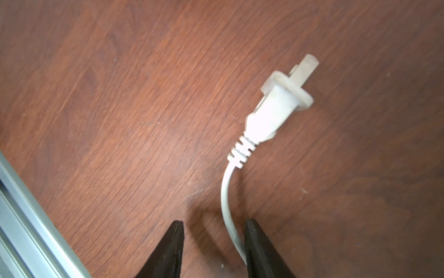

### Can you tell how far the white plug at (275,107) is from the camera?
8.3 centimeters or so.

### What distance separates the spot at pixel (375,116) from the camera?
8.5 centimeters or so.

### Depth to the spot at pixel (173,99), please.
Close to 10.3 centimeters.

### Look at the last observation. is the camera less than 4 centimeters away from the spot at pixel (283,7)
no

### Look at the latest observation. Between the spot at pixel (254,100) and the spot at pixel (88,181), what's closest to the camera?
The spot at pixel (254,100), it seems.

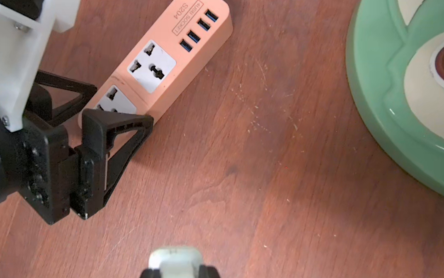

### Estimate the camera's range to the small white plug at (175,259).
That's 8.7 centimeters.

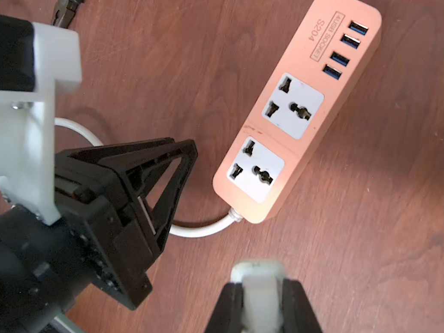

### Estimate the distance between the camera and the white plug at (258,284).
Around 8.5 centimeters.

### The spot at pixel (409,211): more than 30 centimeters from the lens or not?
no

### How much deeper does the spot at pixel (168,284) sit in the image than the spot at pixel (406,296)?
Approximately 9.0 centimeters.

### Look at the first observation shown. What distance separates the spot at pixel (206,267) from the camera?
10.2 centimeters, roughly.

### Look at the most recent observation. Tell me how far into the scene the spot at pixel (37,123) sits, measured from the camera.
It's roughly 15.2 centimeters from the lens.

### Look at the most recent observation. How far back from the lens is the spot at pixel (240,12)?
Looks like 25.0 centimeters.

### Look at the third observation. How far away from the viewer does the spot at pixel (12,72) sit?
That's 13.9 centimeters.

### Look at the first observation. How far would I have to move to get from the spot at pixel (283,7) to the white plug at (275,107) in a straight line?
Just about 5.4 centimeters.

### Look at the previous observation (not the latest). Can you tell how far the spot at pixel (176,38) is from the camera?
Approximately 23.0 centimeters.

